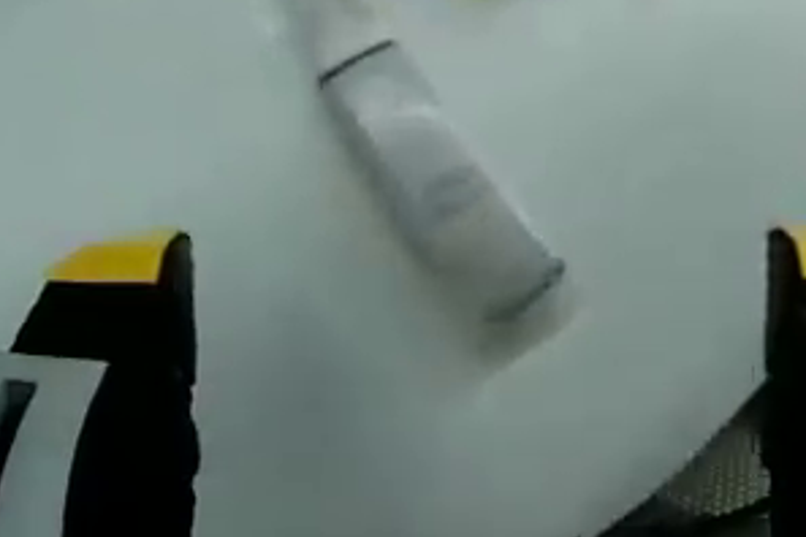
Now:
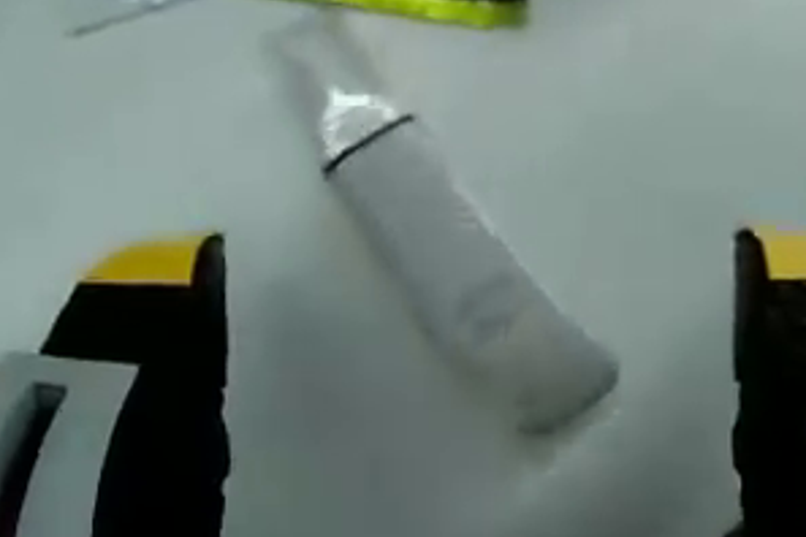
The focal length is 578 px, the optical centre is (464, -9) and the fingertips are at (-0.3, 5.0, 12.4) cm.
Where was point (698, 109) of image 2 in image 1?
[655, 69]
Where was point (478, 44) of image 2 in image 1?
[459, 4]
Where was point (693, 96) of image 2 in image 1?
[649, 57]
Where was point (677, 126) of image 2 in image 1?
[634, 81]
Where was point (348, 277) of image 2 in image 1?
[337, 199]
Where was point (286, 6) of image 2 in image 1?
out of view
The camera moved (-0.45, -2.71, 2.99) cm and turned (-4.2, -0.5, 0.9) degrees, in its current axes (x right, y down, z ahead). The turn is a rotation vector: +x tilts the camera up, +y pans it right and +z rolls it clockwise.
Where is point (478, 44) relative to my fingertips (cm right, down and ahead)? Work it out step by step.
In image 1: (459, 4)
Lens distortion: small
Without the rotation = (459, 4) rotated by (4.2, 0.5, -0.9) degrees = (464, -38)
Shift in y = -38 - 44 = -82 px
Pixels from centre = -38 - (-9) = -29 px
Depth = (focal length * move down - pixels from centre * move ahead) / shift = (578 * (-2.71) - (-29) * 2.99) / (-82) = (-1566.38 - (-86.71)) / (-82) = -1479.67 / (-82) = 18.0 cm
Right of the camera = (x - centre x) * depth / focal length = (478 - 464) * 18.0 / 578 = 0.4 cm
Down from the camera = (y - centre y) * depth / focal length = (44 - (-9)) * 18.0 / 578 = 1.7 cm
Offset = (right, down, depth) - fingertips = (0.4, 1.7, 18.0) - (-0.3, 5.0, 12.4) = (0.7, -3.3, 5.6) cm
Would closing now pinch that exact spot? no
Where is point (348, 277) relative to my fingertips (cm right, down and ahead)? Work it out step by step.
In image 1: (337, 199)
Lens distortion: too large to triangulate
Depth: about 13.9 cm
Right of the camera: about -3.1 cm
Down from the camera: about 7.7 cm
Offset = (right, down, depth) - fingertips = (-3.1, 7.7, 13.9) - (-0.3, 5.0, 12.4) = (-2.8, 2.7, 1.5) cm
Would closing now pinch that exact spot? no
